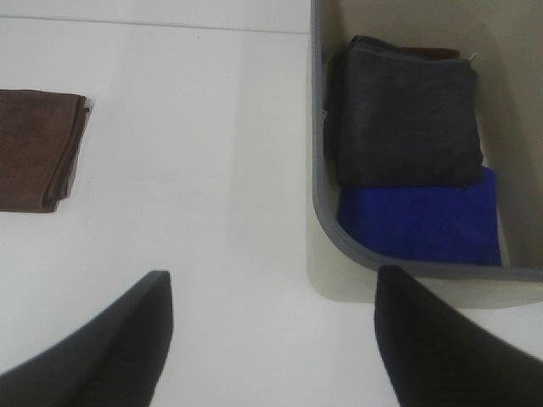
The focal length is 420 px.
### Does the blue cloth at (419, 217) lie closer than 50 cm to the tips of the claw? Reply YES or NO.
YES.

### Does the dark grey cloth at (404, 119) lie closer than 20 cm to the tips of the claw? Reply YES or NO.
NO.

